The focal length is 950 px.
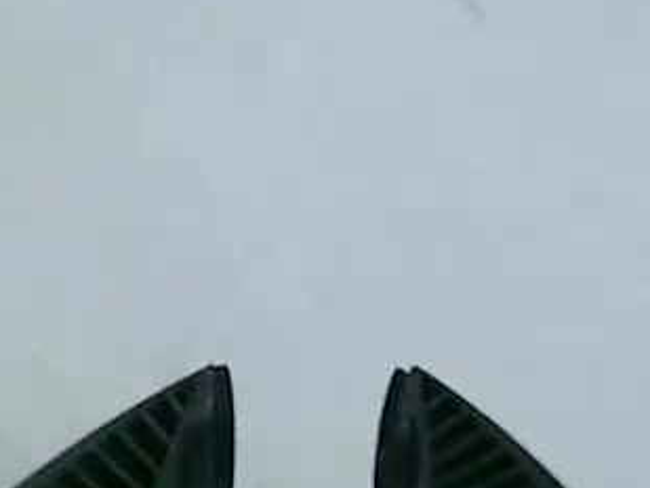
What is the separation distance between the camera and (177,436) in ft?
0.387

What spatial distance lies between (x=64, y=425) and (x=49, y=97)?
10.3 centimetres

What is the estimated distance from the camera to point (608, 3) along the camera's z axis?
0.956 feet

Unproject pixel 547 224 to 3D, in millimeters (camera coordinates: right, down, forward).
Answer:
(60, -5, 264)

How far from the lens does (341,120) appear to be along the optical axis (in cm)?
27.9

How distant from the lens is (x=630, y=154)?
0.271 m

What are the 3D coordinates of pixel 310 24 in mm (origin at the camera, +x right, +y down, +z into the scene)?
(-5, -67, 294)

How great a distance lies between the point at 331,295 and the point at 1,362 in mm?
91

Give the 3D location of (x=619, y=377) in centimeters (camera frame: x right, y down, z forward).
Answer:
(7.4, 3.4, 24.6)

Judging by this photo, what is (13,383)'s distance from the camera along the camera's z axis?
25.0 centimetres

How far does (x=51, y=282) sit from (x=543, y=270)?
134mm

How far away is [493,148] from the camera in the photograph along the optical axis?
0.898ft

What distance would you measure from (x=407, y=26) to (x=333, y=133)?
1.68 inches

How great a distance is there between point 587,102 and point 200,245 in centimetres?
11.7

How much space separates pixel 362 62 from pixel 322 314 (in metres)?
0.081

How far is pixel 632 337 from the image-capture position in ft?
0.819

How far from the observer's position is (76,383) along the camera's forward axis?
24.9 centimetres

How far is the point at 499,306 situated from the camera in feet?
0.835
